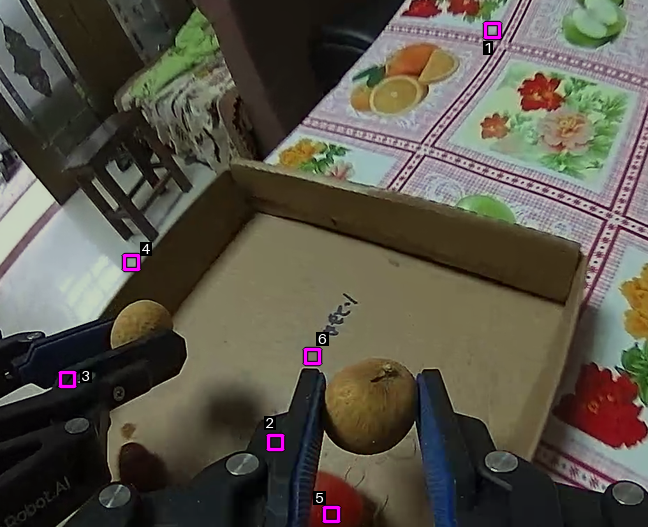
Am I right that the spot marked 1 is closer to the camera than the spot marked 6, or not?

No

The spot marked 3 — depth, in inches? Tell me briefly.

About 4.6 inches.

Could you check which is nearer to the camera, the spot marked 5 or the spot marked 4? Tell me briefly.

The spot marked 5.

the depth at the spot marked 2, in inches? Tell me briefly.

That's 3.5 inches.

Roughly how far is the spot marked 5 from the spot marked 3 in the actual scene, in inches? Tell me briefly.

roughly 3.8 inches

